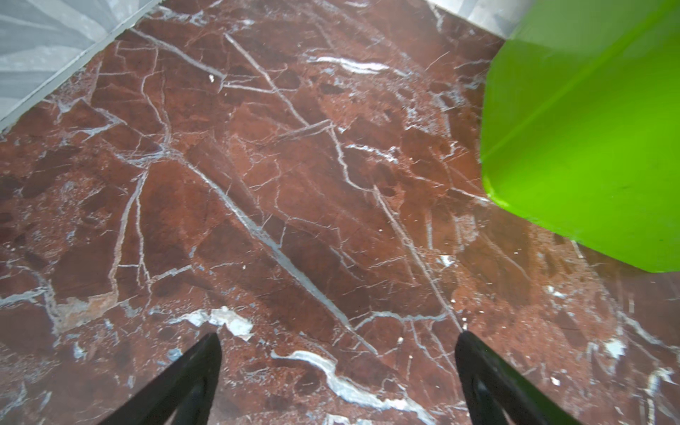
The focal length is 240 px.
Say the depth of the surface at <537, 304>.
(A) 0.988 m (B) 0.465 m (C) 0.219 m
(C)
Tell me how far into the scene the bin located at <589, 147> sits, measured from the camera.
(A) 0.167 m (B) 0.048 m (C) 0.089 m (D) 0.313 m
(A)
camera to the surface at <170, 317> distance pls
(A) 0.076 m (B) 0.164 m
(B)
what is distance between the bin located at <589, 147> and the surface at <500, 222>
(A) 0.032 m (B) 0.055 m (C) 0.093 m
(C)
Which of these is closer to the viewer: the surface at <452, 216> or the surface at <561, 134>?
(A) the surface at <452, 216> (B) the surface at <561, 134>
(B)
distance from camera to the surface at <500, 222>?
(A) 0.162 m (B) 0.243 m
(B)
